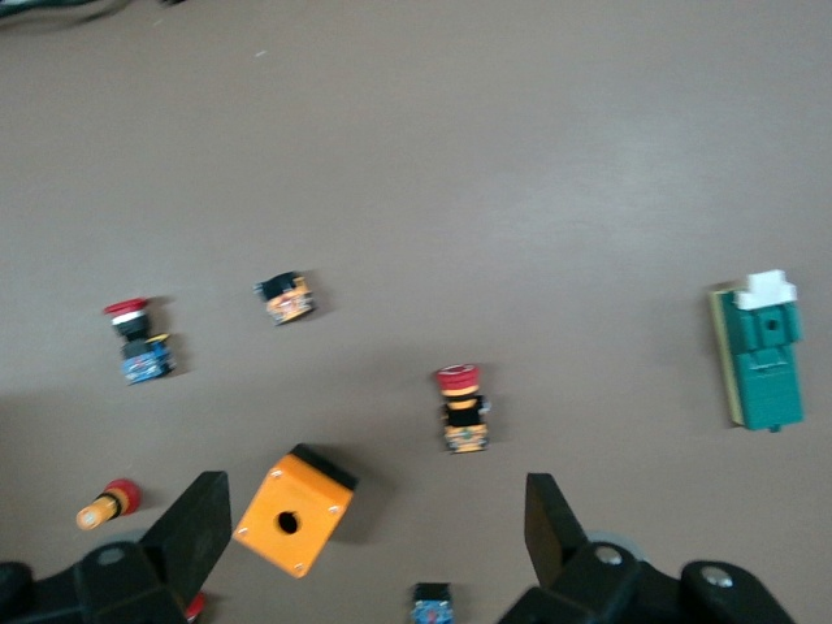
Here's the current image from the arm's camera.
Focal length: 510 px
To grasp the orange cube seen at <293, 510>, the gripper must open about 7.3 centimeters.
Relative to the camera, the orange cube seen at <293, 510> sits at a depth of 43.5 centimeters.
